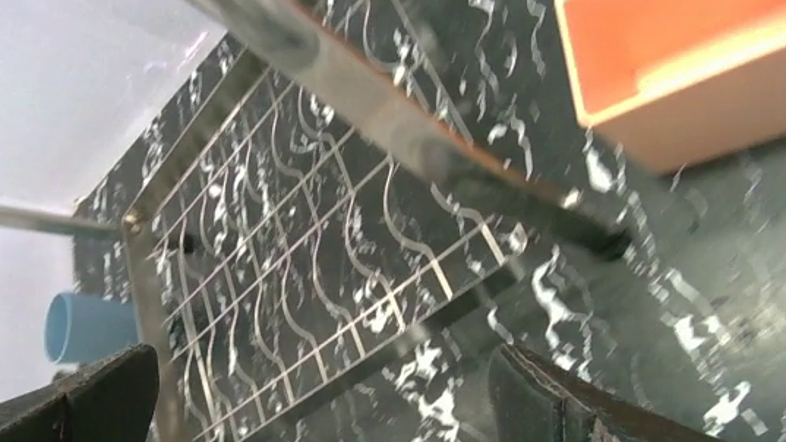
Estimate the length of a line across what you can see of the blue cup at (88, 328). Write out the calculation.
True span: about 10.2 cm
Endpoints: (46, 328), (136, 328)
Span in pixels = 136 - 46 = 90 px
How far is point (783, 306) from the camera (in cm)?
25.7
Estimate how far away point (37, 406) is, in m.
0.097
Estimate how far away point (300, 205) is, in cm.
50.9
